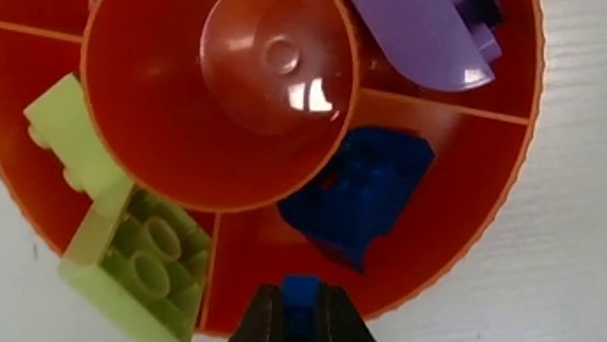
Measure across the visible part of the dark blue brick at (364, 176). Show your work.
Real size ≈ 4.7 cm
Opposite edges: (315, 242), (399, 131)
Apparent size = √((399 − 315)² + (242 − 131)²) = 139 px
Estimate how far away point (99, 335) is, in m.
0.303
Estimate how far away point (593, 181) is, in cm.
26.3
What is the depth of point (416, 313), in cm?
28.4
